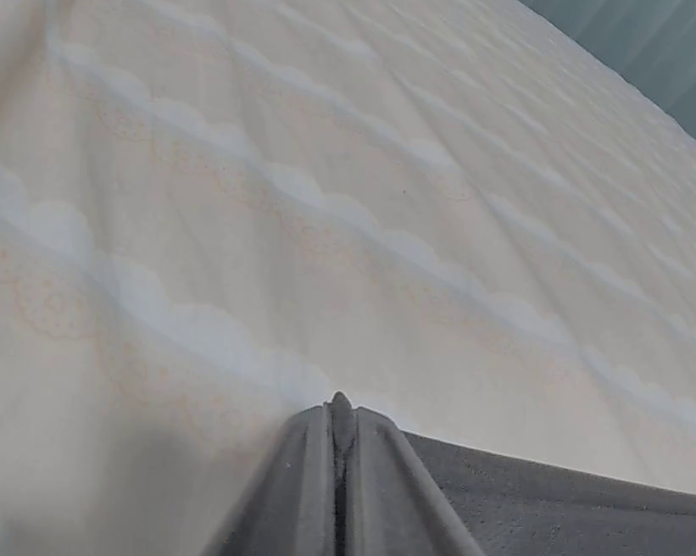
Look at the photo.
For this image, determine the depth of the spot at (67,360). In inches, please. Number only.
4
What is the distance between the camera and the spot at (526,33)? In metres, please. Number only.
0.61
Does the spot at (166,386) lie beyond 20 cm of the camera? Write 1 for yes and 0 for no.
0
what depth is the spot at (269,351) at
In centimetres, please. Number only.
13
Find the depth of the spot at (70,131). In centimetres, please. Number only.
14
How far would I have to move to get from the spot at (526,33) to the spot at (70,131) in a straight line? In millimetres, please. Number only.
707
